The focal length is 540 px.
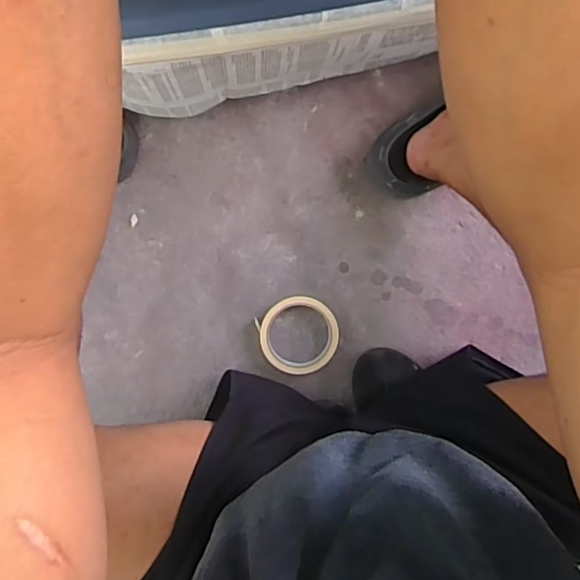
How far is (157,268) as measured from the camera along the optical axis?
68.8cm

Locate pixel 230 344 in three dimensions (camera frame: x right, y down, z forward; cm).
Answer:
(-7.6, 6.9, 69.1)

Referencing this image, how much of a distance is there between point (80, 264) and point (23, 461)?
0.079 metres

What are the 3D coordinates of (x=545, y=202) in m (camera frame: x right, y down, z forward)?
(0.104, -0.036, 0.221)

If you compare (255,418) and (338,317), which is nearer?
(255,418)

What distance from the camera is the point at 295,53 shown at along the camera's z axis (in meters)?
0.519

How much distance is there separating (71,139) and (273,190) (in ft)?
1.687

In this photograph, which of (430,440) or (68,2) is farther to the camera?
(430,440)

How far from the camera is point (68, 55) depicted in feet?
0.536

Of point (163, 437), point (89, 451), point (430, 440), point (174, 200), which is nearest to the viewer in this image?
point (89, 451)

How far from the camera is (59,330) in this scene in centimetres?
23.5

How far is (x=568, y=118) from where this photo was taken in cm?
19.1

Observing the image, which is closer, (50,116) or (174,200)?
(50,116)

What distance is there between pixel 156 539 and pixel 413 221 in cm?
46.7

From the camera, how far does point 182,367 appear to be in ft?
2.283

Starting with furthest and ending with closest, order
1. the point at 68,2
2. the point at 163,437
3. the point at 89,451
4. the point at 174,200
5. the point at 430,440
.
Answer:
the point at 174,200
the point at 163,437
the point at 430,440
the point at 89,451
the point at 68,2

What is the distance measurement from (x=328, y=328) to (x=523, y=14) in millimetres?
527

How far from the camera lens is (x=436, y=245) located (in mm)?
703

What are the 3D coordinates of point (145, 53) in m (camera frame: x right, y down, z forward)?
(-0.128, -0.208, 0.478)

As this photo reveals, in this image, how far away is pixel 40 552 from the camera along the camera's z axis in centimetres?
19.5

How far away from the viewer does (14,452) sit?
201mm

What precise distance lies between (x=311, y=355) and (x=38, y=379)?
0.491 metres

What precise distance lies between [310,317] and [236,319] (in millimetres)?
95
